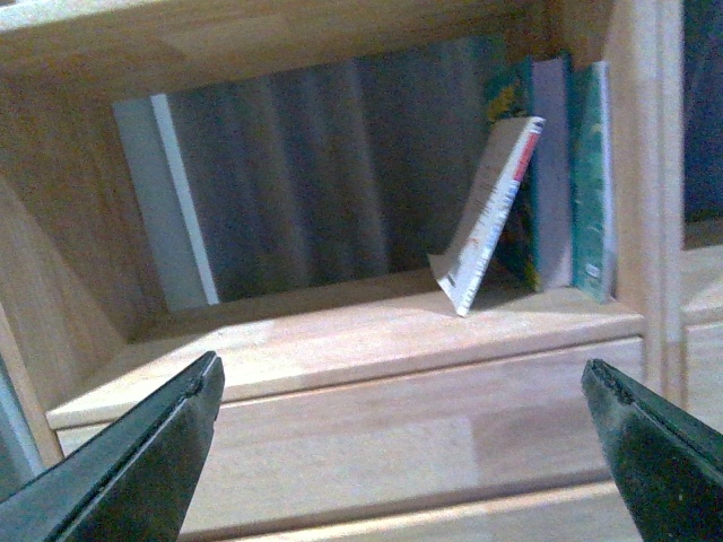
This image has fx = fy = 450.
What is the depth value of the point at column 29, row 293? Roughly is fine.
Answer: Approx. 16 inches
How far is the point at column 425, row 429 from where the picture was taken? Roughly is fine.
Answer: Approx. 16 inches
Estimate depth: the books at pixel column 542, row 180. Roughly is fine.
Answer: Approx. 18 inches
Ranking the point at column 487, row 329 and the point at column 488, row 110 by distance from the camera, which comes out farther?
Answer: The point at column 488, row 110
Identify whichever of the point at column 250, row 45 and the point at column 253, row 96 lies farther from the camera.
Answer: The point at column 253, row 96
Depth estimate for the point at column 136, row 52, please. Roughly is fine.
Answer: Approx. 17 inches
